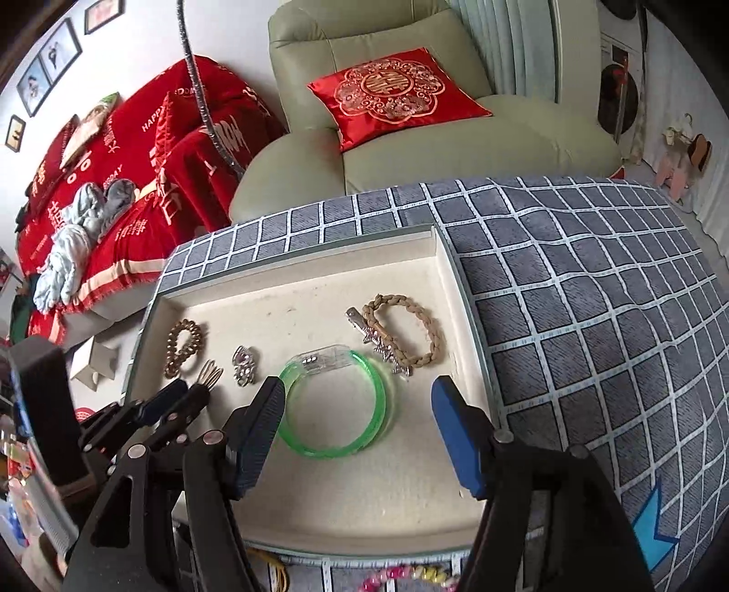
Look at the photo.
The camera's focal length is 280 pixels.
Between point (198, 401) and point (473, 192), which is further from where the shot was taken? The more distant is point (473, 192).
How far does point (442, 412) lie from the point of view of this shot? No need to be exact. It's 10 centimeters away.
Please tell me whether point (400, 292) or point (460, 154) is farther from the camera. That would be point (460, 154).
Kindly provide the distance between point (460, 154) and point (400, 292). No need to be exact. My estimate is 43 centimeters.
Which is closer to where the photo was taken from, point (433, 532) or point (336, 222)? Point (433, 532), I think.
